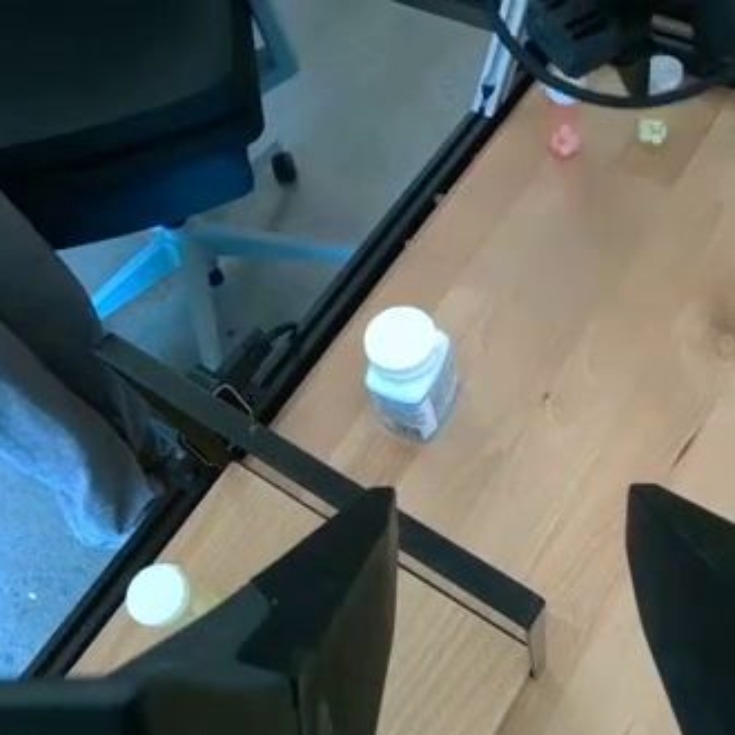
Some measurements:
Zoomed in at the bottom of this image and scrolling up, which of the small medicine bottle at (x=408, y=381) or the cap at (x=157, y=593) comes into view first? the cap
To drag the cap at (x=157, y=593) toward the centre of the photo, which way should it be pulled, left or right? right
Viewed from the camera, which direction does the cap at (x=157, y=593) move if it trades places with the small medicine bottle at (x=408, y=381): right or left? right
